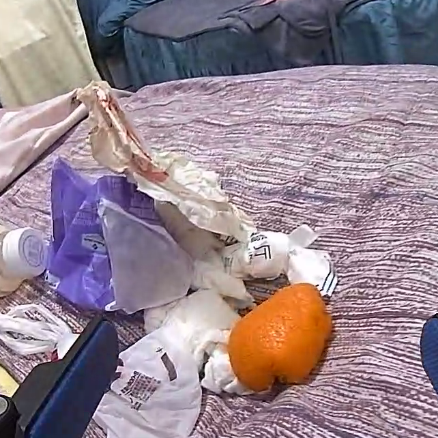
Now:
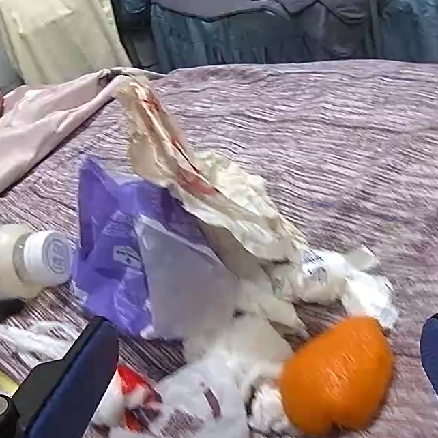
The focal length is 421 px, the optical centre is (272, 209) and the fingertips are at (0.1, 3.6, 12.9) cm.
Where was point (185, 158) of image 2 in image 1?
[138, 146]
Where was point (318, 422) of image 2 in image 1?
[263, 379]
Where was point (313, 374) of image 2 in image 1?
[256, 333]
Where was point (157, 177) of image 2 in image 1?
[115, 165]
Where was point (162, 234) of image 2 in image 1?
[120, 214]
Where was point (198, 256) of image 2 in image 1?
[154, 236]
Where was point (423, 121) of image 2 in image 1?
[363, 114]
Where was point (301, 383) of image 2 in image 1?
[245, 342]
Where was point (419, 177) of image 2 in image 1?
[356, 162]
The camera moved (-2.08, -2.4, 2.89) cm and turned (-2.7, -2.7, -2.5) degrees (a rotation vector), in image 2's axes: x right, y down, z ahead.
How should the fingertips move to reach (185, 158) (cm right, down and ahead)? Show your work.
In image 1: (138, 146)
Lens distortion: small
Without the rotation = (138, 146) rotated by (2.7, 2.7, 2.5) degrees = (162, 121)
Parallax in y = 121 - 158 = -37 px
Pixels from centre = 121 - 209 = -88 px
Depth = (focal length × move down - pixels from centre × move ahead) / parallax = (421 × (-2.4) - (-88) × 2.89) / (-37) = (-1010.4 - (-254.32)) / (-37) = -756.08 / (-37) = 20.4 cm
Right of the camera = (x - centre x) × depth / focal length = (185 - 272) × 20.4 / 421 = -4.2 cm
Down from the camera = (y - centre y) × depth / focal length = (158 - 209) × 20.4 / 421 = -2.5 cm
Offset = (right, down, depth) - fingertips = (-4.2, -2.5, 20.4) - (0.1, 3.6, 12.9) = (-4.3, -6.1, 7.5) cm
Is that point where the fingertips would close? no
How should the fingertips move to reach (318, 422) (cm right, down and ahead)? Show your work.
In image 1: (263, 379)
Lens distortion: too large to triangulate
Depth ≈ 17.5 cm
Right of the camera ≈ 2.2 cm
Down from the camera ≈ 9.8 cm
Offset = (right, down, depth) - fingertips = (2.2, 9.8, 17.5) - (0.1, 3.6, 12.9) = (2.1, 6.2, 4.6) cm
Is that point where the fingertips would close? no
